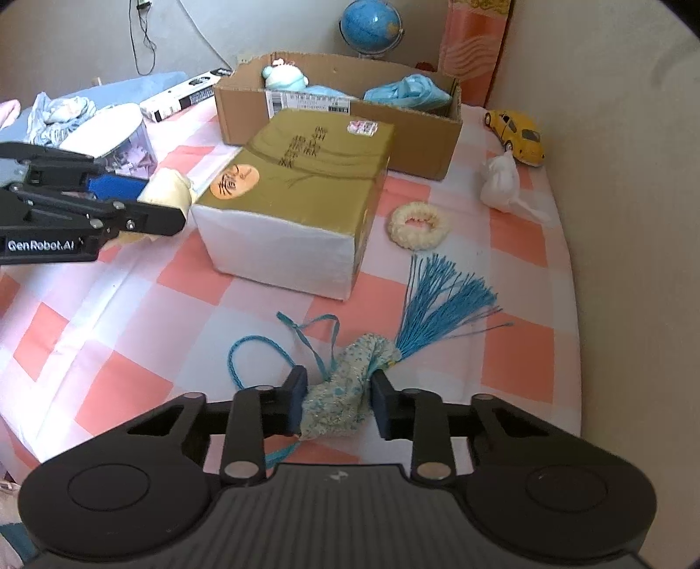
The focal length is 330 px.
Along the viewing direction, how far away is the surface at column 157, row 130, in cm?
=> Approx. 33.5 centimeters.
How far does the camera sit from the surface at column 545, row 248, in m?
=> Approx. 0.237 meters.
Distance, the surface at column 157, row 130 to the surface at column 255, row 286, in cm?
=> Approx. 31.0 centimeters.
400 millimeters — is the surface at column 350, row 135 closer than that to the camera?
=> Yep.
